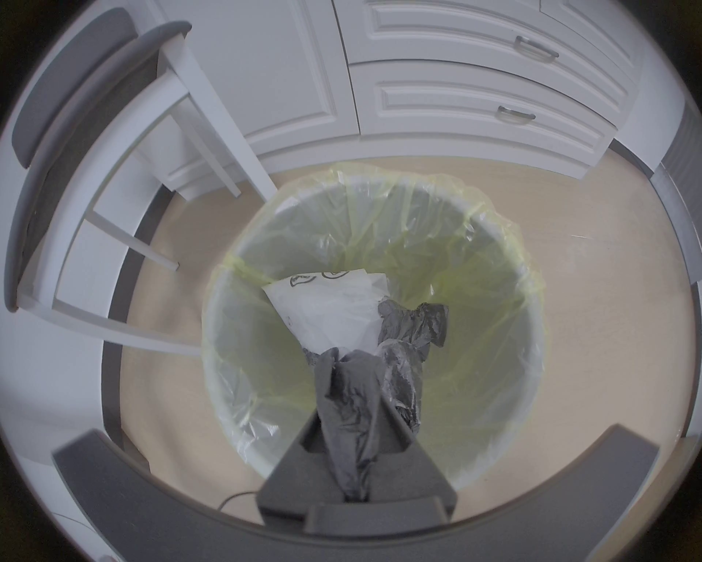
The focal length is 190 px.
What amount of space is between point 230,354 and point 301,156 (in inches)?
22.63

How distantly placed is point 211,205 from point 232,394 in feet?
2.412

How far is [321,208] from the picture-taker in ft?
0.488

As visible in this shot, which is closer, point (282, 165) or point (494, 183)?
point (494, 183)

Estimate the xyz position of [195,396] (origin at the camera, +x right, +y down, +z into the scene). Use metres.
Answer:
(-0.387, 0.286, 0.343)

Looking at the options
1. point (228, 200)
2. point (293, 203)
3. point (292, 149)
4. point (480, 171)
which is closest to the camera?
point (293, 203)

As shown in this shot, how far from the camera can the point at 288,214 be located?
148 millimetres

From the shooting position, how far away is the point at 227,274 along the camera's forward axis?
0.452 feet

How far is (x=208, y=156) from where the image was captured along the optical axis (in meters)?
0.399

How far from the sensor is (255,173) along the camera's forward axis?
235 mm

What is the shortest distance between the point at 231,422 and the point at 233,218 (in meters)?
0.584

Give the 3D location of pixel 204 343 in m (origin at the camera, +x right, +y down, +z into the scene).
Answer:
(-0.108, 0.046, 0.115)

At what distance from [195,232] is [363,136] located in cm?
63.3

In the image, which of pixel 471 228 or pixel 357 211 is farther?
pixel 357 211

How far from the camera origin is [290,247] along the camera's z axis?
16.5 centimetres

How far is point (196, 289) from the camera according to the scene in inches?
17.75

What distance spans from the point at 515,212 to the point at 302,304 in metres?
0.525

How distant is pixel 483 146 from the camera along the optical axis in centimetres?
39.1

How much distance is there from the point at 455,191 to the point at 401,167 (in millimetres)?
430

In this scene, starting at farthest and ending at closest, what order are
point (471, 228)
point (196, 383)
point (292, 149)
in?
1. point (292, 149)
2. point (196, 383)
3. point (471, 228)

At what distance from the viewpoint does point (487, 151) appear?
0.402 metres

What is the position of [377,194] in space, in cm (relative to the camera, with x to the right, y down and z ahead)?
(2.1, -6.6, 13.8)

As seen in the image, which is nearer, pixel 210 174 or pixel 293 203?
pixel 293 203
